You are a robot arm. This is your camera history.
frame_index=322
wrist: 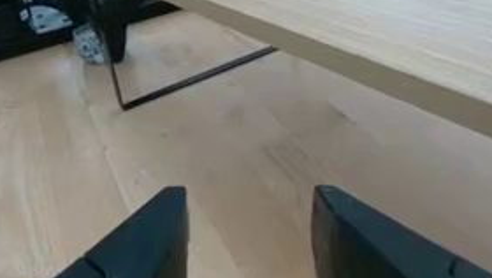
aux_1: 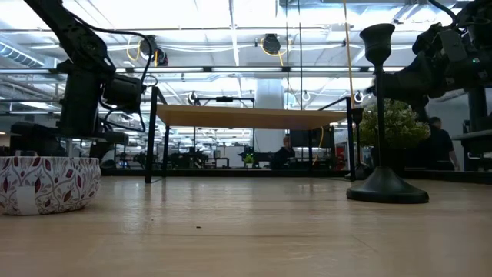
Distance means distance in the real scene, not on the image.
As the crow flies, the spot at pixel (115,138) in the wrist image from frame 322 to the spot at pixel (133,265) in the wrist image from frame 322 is 0.425 m.
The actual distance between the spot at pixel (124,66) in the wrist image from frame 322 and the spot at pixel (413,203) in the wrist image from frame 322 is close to 0.376 m.
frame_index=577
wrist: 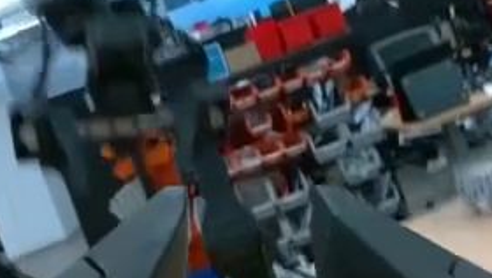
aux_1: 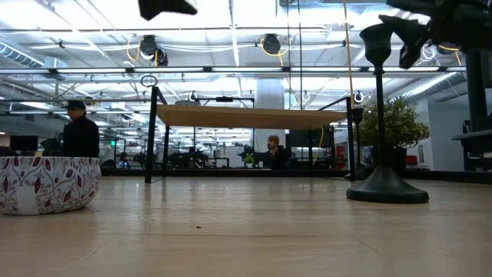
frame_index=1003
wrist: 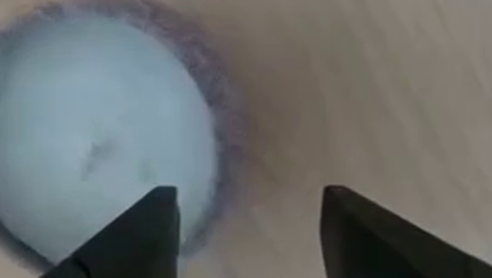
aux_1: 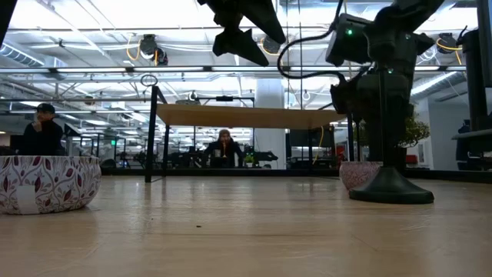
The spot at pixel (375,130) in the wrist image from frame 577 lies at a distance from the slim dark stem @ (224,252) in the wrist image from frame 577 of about 1.888 m.
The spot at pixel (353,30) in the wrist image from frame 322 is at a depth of 0.232 m.
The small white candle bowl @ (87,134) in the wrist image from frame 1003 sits 0.122 m from the camera.
